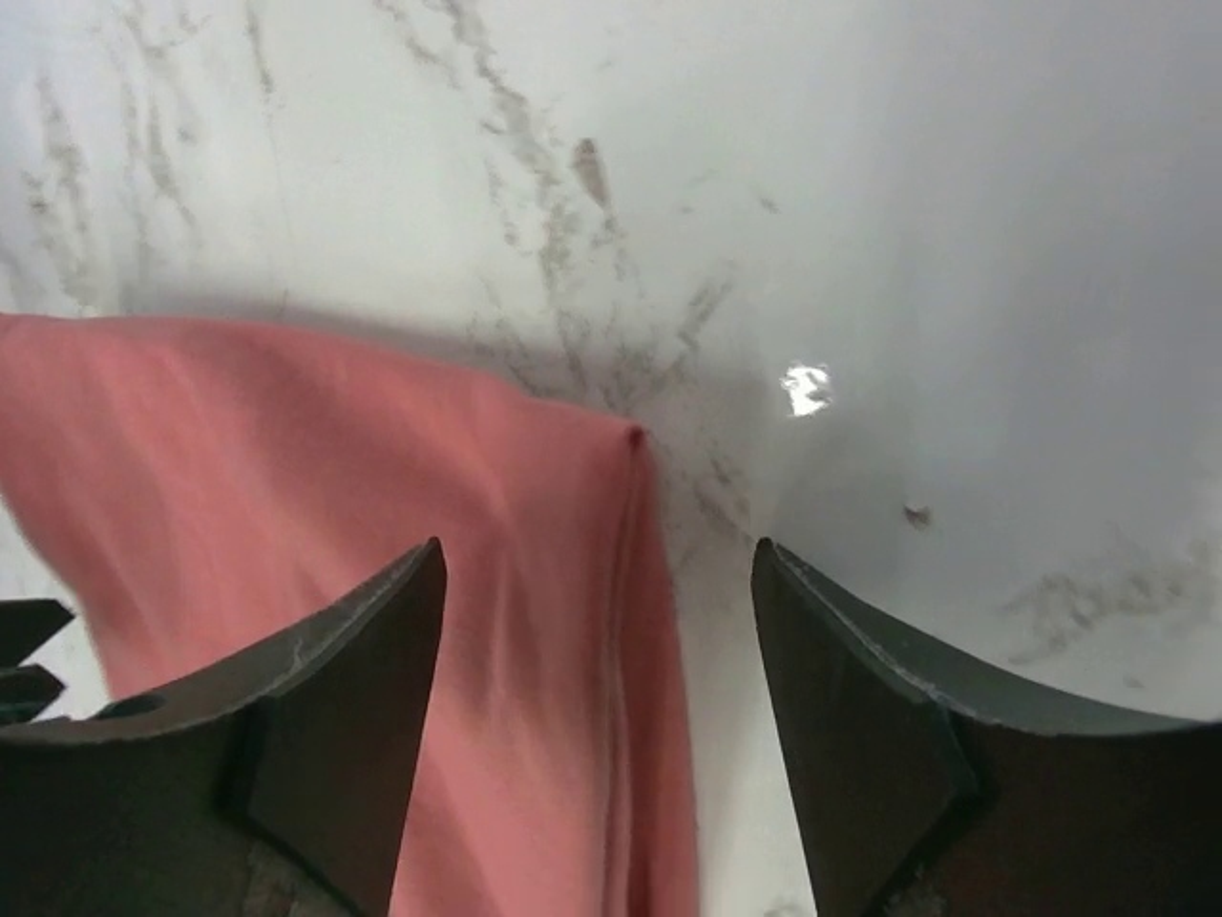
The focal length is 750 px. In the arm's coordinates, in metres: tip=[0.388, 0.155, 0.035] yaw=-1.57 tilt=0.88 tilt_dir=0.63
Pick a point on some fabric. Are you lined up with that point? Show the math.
Fabric: pixel (210, 476)
Where the gripper would land, going straight down: (637, 546)
Offset right in the image ≈ -0.139 m
Offset up in the image ≈ 0.002 m
Image right, in the arm's axes = (cos(yaw), sin(yaw)) = (cos(-1.57), sin(-1.57)) = (0.001, -1.000)
Image up, in the arm's axes = (-sin(yaw), cos(yaw)) = (1.000, 0.001)
Move = offset right · image right + offset up · image up = -0.139 · (0.001, -1.000) + 0.002 · (1.000, 0.001) = (0.002, 0.139) m
Target = tip + move = (0.388, 0.155) + (0.002, 0.139) = (0.390, 0.294) m
Length of the move = √(0.002² + 0.139²) = 0.139 m
Lined up (within 0.02 m)? 0.139 ≥ 0.02, so no
